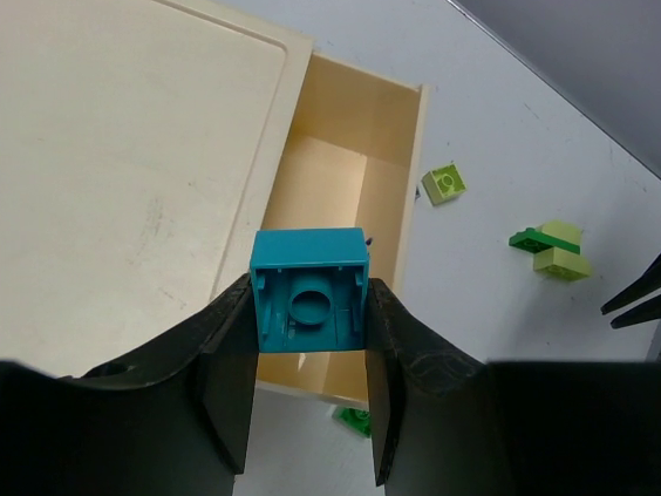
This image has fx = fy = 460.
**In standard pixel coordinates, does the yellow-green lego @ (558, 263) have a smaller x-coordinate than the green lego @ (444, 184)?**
no

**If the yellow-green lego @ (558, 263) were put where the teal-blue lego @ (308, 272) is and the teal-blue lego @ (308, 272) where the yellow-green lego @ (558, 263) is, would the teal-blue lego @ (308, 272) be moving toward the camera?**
no

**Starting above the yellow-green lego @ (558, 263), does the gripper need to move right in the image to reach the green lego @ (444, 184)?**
no

